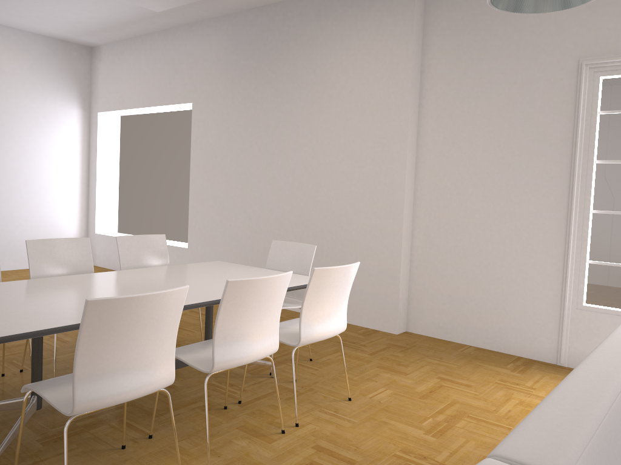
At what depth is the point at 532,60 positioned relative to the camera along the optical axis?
4588 millimetres

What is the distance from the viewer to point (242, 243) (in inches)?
258

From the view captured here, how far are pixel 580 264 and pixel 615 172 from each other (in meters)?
0.78

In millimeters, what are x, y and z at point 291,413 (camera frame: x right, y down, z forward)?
(-117, 1175, 3286)

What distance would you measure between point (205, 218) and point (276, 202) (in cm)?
124

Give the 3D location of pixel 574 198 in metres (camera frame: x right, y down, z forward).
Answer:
(2.14, -0.19, 4.37)

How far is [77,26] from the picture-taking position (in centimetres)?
747

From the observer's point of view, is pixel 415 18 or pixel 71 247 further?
pixel 415 18

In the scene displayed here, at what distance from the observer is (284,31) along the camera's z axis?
6084 millimetres

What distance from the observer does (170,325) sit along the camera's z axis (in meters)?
2.34

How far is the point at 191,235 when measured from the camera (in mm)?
7156

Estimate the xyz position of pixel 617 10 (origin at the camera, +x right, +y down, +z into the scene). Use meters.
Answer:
(2.39, -1.64, 4.19)

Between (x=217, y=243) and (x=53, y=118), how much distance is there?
142 inches

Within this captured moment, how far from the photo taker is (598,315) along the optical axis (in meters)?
4.31

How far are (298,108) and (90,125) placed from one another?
172 inches

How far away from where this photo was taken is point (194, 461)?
2659mm

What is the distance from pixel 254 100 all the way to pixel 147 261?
2678mm

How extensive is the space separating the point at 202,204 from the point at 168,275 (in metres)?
3.28

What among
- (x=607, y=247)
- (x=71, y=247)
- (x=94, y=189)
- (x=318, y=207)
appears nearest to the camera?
(x=71, y=247)

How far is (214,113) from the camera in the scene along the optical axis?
6832 mm

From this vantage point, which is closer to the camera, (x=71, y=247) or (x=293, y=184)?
(x=71, y=247)

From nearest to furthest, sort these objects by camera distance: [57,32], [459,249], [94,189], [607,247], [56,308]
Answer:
[56,308] → [607,247] → [459,249] → [57,32] → [94,189]

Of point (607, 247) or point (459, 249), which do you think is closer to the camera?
point (607, 247)
